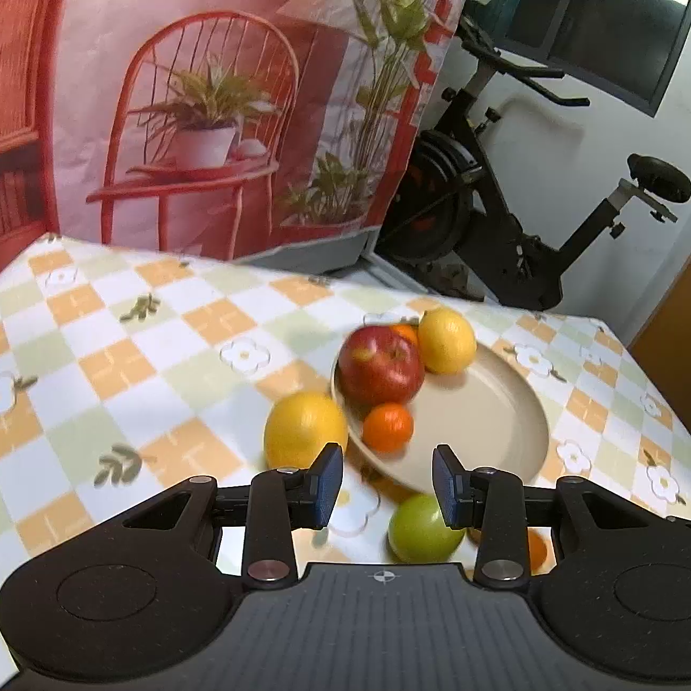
Q: Counting pixel rows from the top of the image, which of the red apple or the round green fruit at (418, 533) has the lower row index?
A: the red apple
Q: Should I advise someone starting from the round green fruit at (418, 533) to search to the right in the image for the yellow citrus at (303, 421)?
A: no
Q: Turn the image upside down: which of the yellow citrus or the round green fruit at (418, 533) would now appear higher?
A: the round green fruit
Q: If this photo were mirrored by mistake, on which side of the round green fruit at (418, 533) would the yellow citrus appear, left or right?
A: right
Q: If you were aiming the camera, would you swing it right or left to put the beige plate at (483, 411) dead centre?
A: right
